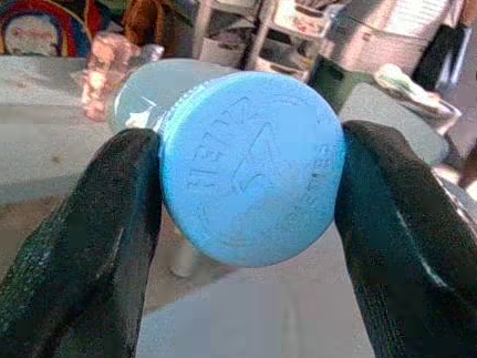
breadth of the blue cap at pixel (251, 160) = 0.037 m
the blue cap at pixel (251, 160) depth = 0.088 m
